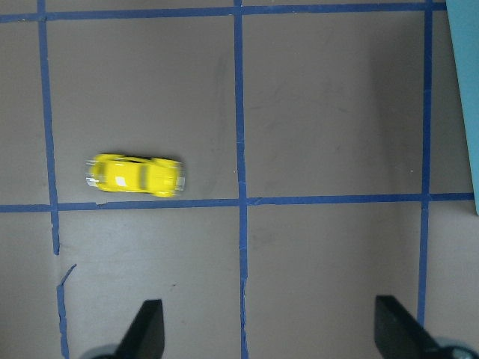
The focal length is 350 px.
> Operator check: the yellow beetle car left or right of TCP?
left
